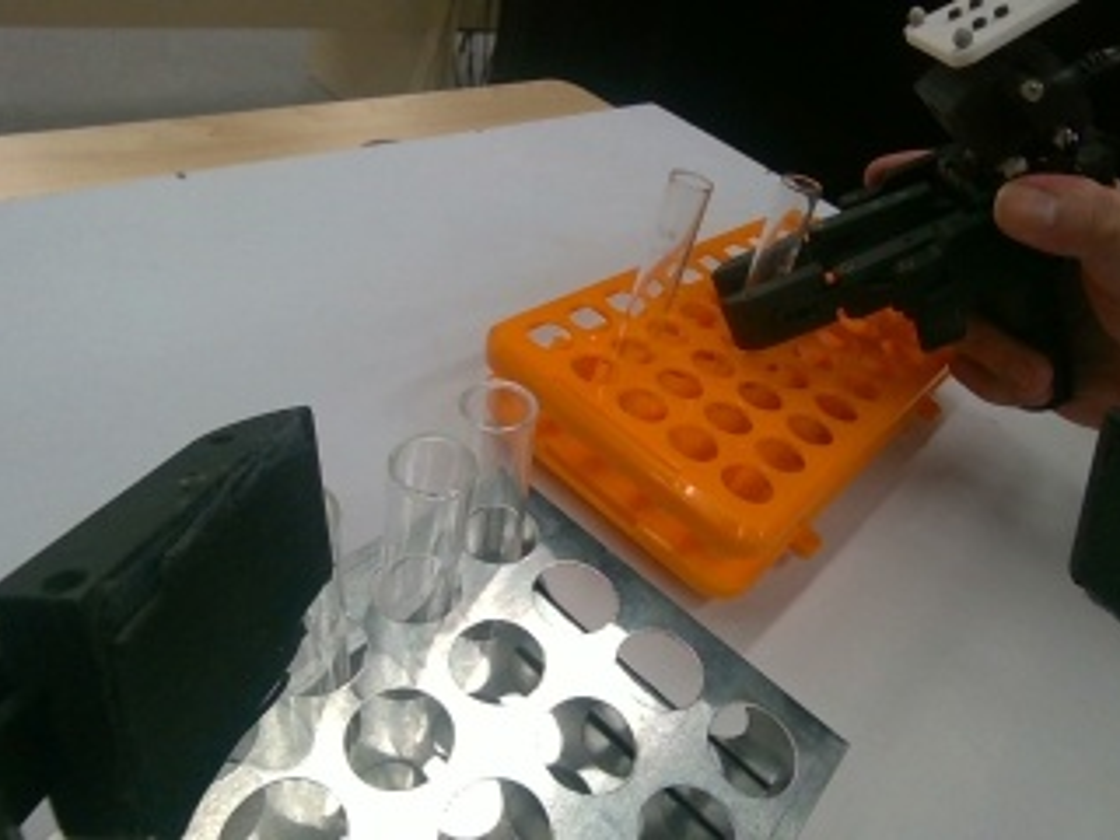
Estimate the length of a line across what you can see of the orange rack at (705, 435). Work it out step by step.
True span ≈ 12.7 cm
Edge pixels: (598, 282), (838, 491)
Apparent span = √((838 − 598)² + (491 − 282)²) = 318 px
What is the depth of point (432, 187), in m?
0.44
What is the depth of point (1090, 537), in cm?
8.7
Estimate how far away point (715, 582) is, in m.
0.25
